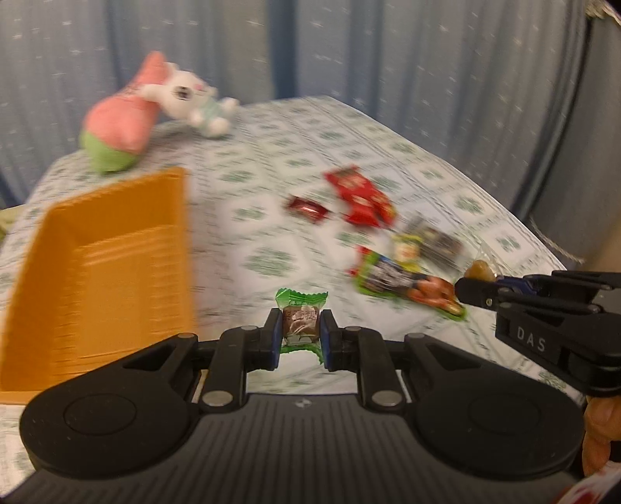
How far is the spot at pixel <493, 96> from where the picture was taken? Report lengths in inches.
Approx. 32.2 in
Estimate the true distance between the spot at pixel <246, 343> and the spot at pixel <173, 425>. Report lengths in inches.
Approx. 1.8 in
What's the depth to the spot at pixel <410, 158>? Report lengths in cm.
Approx. 45.7 cm
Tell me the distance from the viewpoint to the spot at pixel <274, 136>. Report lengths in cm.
Approx. 51.3 cm
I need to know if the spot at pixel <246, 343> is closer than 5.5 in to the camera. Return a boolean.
True
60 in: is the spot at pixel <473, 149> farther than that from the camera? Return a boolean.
False
